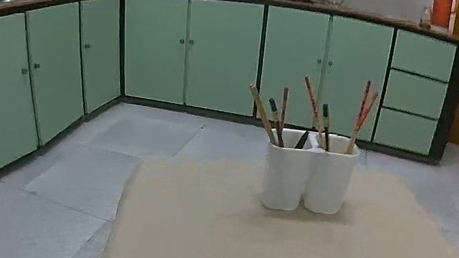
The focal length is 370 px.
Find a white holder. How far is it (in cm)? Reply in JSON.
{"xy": [288, 165], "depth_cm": 57.5}
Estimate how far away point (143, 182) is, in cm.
67.1
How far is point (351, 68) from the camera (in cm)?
188.9
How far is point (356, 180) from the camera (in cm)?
73.0
